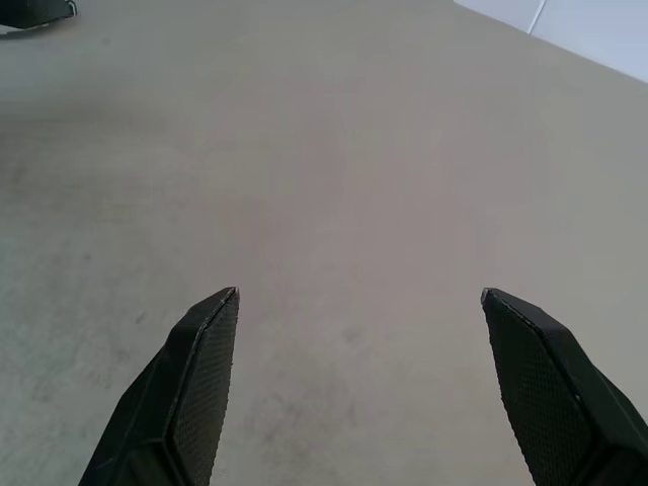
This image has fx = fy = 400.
Work out how far point (521, 371) is from the camera's viewpoint. Roughly is fine. Say it as you would aloud.
eight centimetres
Work out how far point (539, 418) is from the camera's viewpoint. Roughly is fine. Say it as you would aloud.
eight centimetres
Work out how far point (215, 345) is from the camera's viewpoint. Roughly is fine. Say it as you would aloud.
eight centimetres
Work out how far point (621, 412) is from the camera's viewpoint. Roughly is fine. Say it as you would aloud.
six centimetres
Work out how far point (108, 431) is from the camera's viewpoint. Roughly is fine. Say it as you would aloud.
six centimetres
Work out how far point (565, 378) is from the camera's viewpoint. Roughly is fine. Say it as you would aloud.
seven centimetres
Find the distance between point (379, 341) and the camera. Roughly is fine. Say it as you would aloud.
seventeen centimetres
